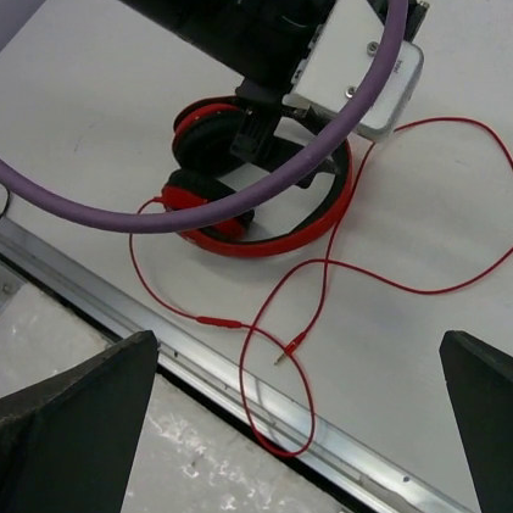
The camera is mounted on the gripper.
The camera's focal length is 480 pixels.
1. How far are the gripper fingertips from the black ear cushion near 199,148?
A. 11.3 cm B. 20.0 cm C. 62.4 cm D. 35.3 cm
D
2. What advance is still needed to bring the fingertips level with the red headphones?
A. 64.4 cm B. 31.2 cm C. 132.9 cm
B
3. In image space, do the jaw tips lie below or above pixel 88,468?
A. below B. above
B
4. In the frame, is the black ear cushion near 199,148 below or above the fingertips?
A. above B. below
A
